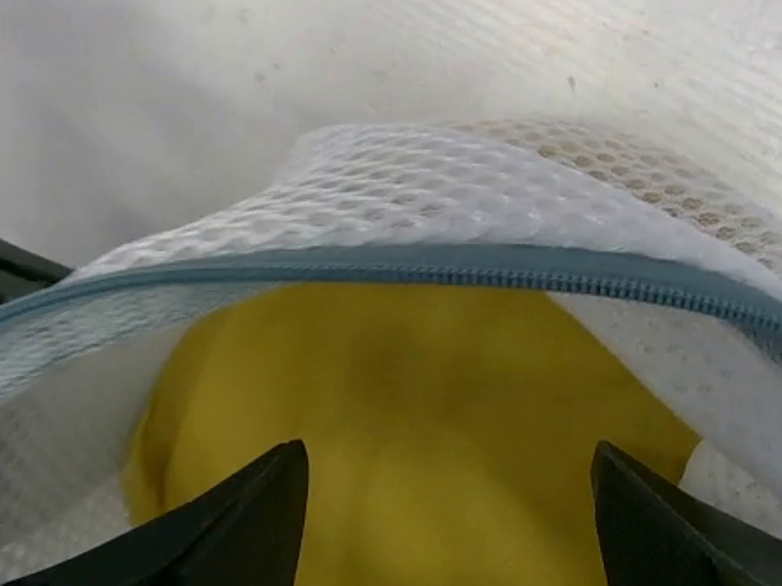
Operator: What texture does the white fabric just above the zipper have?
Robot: Mesh with small holes
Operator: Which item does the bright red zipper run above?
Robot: The zipper is blue-grey, not red; it runs above the yellow item.
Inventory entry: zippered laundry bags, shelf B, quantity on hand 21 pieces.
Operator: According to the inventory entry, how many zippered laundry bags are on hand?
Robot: The entry lists 21 pieces on hand.
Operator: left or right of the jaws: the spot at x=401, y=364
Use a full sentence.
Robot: To line up with the spot at x=401, y=364, the gripper must shift left.
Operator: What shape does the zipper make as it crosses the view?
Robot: The zipper makes a gentle upward arch.
